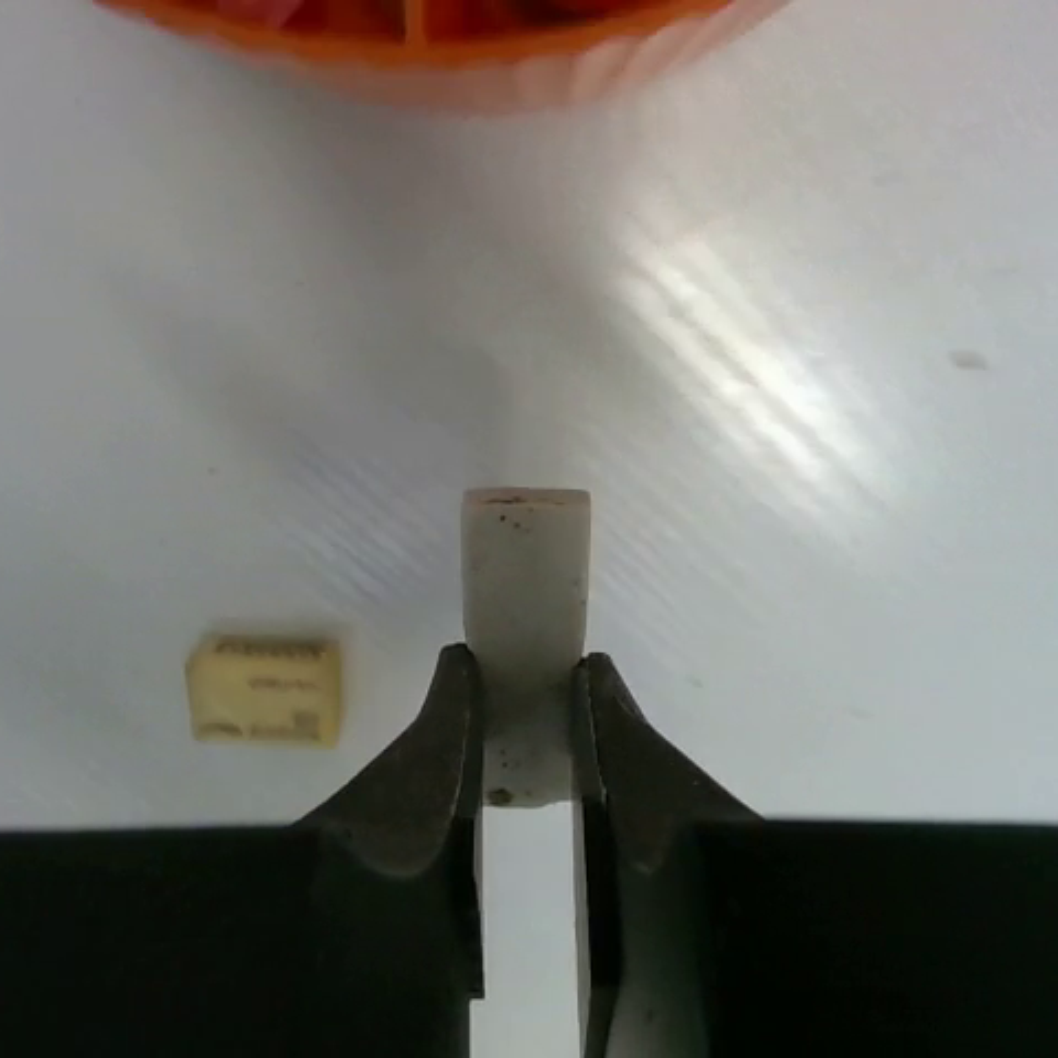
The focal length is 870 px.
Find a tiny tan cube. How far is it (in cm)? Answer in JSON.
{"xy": [256, 688], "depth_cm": 19.2}
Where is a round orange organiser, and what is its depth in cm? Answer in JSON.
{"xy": [497, 34], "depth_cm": 15.2}
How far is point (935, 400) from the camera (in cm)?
18.0
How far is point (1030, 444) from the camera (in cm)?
18.4
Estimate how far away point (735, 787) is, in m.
0.21
